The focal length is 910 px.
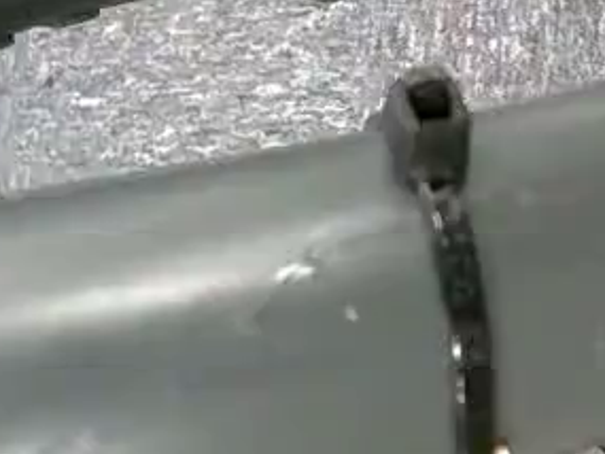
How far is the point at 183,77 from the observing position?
36.88 inches

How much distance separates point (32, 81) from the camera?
108.4 cm

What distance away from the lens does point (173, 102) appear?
93.7 cm

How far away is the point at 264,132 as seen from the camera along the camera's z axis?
85.8cm

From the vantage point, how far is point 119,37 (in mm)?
1013

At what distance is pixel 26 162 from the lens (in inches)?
41.65
